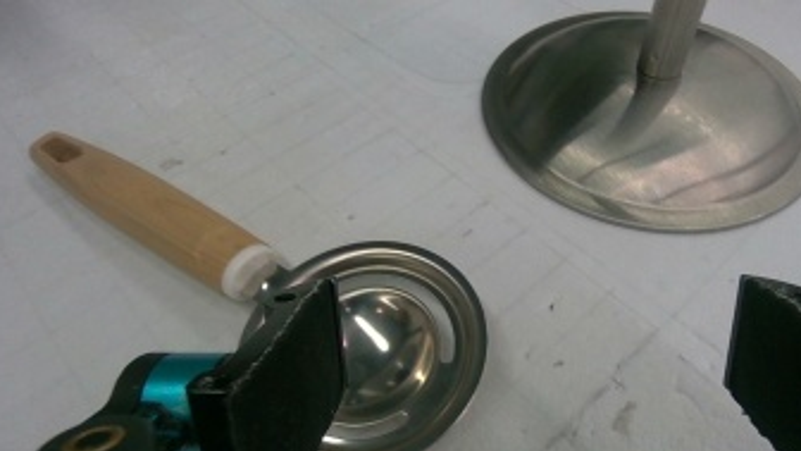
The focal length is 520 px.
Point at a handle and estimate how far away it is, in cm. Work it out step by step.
Pixel: (141, 206)
Edges: (135, 237), (168, 185)
Size in the image = sqrt((168 - 135)^2 + (237 - 185)^2) = 62 px
Real size ≈ 2.1 cm
Distance from the camera = focal length * real size / size in the image = 520 * 2.1 / 62 = 17.6 cm
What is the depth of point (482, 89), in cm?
23.2
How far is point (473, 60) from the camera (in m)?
0.247
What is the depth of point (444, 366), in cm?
14.9
